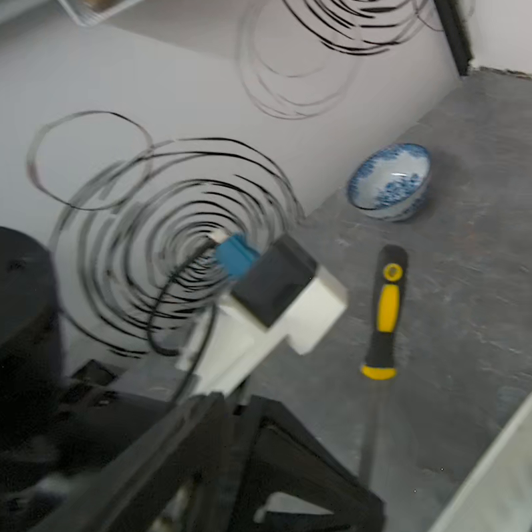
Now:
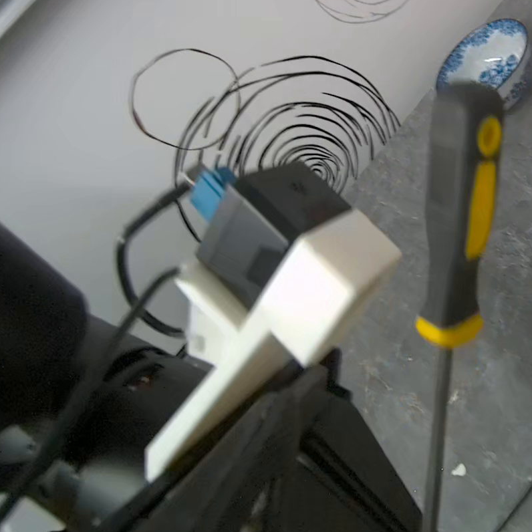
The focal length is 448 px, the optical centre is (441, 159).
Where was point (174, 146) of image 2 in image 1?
[65, 202]
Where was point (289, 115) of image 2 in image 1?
[196, 191]
